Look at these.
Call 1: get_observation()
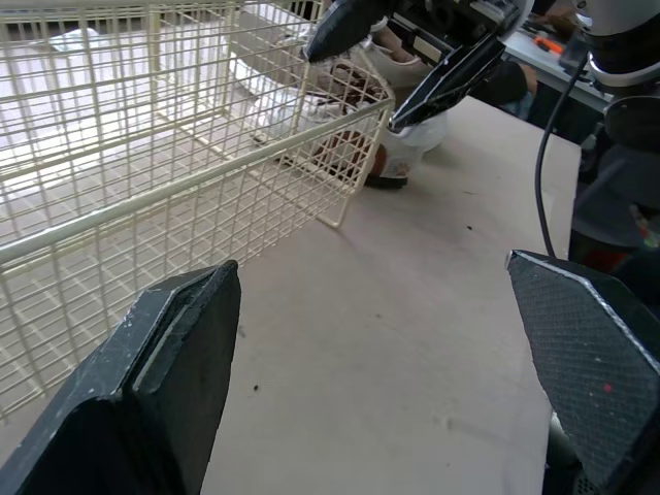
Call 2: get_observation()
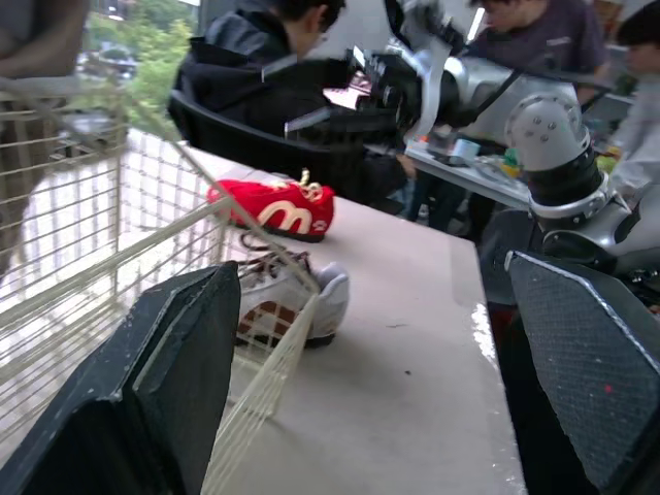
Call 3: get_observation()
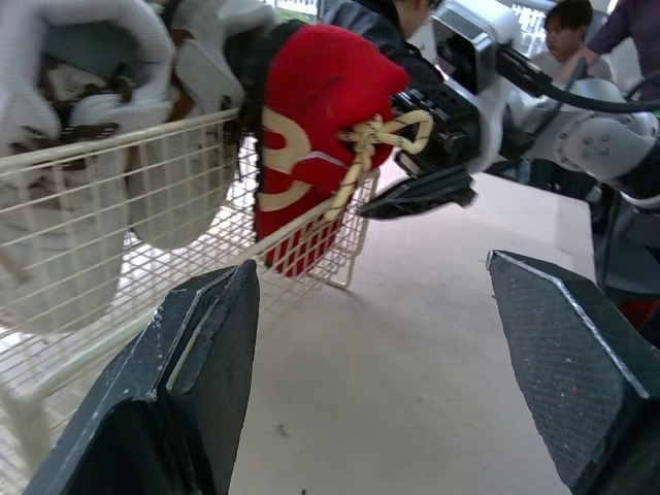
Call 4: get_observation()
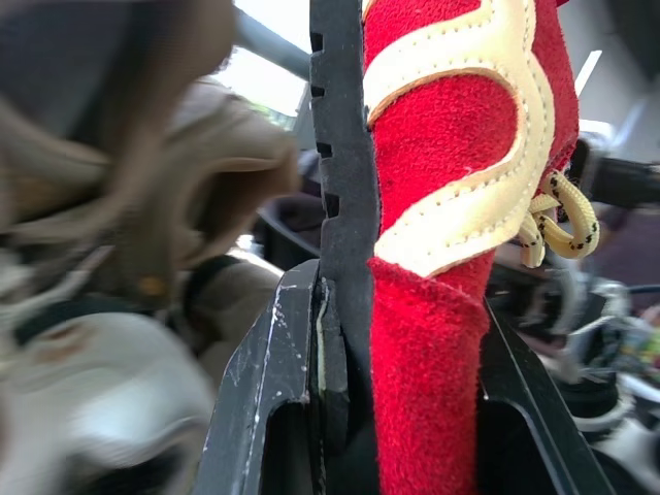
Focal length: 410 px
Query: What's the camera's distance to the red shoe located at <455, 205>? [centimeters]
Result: The estimated depth of the red shoe located at <455, 205> from the camera is 6.0 centimeters.
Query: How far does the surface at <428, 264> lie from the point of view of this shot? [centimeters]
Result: In camera coordinates, the surface at <428, 264> has a depth of 6.0 centimeters.
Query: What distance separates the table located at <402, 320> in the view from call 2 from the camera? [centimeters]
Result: The z-distance from the camera to the table located at <402, 320> in the view from call 2 is 43.7 centimeters.
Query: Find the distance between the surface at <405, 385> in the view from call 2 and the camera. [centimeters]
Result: The photo places the surface at <405, 385> in the view from call 2 at a depth of 35.1 centimeters.
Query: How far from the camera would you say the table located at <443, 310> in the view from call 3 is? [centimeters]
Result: The table located at <443, 310> in the view from call 3 sits 34.6 centimeters from the camera.
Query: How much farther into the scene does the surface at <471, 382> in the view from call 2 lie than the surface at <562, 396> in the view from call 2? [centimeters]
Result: The range offset of the surface at <471, 382> in the view from call 2 beyond the surface at <562, 396> in the view from call 2 is 29.6 centimeters.
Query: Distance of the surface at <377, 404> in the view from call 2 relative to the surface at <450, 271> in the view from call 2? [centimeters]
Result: Taking depth into account, the surface at <450, 271> in the view from call 2 and the surface at <377, 404> in the view from call 2 are 28.7 centimeters apart.
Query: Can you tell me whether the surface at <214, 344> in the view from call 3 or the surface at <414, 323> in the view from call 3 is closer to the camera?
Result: Comparing the surface at <214, 344> in the view from call 3 and the surface at <414, 323> in the view from call 3, the smaller distance from the camera belongs to the surface at <214, 344> in the view from call 3.
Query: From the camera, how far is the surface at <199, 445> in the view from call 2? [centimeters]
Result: In camera coordinates, the surface at <199, 445> in the view from call 2 has a depth of 7.1 centimeters.
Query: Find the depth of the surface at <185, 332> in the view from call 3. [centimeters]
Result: The z-distance from the camera to the surface at <185, 332> in the view from call 3 is 6.5 centimeters.
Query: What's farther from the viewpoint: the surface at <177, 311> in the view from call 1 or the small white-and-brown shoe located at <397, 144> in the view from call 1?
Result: Between the surface at <177, 311> in the view from call 1 and the small white-and-brown shoe located at <397, 144> in the view from call 1, the more distant from the lens is the small white-and-brown shoe located at <397, 144> in the view from call 1.
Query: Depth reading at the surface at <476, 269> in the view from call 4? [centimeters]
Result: The camera is separated from the surface at <476, 269> in the view from call 4 by 6.1 centimeters.
